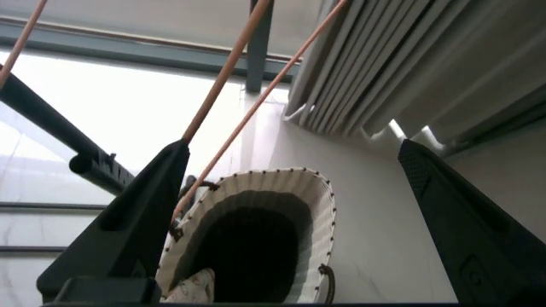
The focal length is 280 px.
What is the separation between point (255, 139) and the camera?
3.763 feet

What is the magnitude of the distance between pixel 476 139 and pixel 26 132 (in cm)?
174.7

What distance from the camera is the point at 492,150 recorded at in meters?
0.994

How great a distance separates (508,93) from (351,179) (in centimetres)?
59.0

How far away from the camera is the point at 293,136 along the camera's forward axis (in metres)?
1.168

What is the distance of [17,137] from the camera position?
1.023 m

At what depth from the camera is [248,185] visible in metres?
0.723

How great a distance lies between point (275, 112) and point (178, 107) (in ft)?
1.338

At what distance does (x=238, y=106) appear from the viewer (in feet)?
3.883

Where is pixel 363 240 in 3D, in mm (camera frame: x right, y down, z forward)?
(348, 326, 1060)

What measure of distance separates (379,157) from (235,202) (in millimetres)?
680

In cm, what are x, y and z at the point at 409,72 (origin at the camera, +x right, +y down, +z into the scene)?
(41.2, -24.9, 82.4)

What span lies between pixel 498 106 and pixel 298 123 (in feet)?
2.338

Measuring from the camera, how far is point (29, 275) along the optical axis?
2.921ft

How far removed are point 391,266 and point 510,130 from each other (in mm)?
642

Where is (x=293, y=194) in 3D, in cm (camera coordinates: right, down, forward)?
(6.1, 11.0, 78.2)

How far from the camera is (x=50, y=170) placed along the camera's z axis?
1003 mm

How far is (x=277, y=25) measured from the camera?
103.0 centimetres
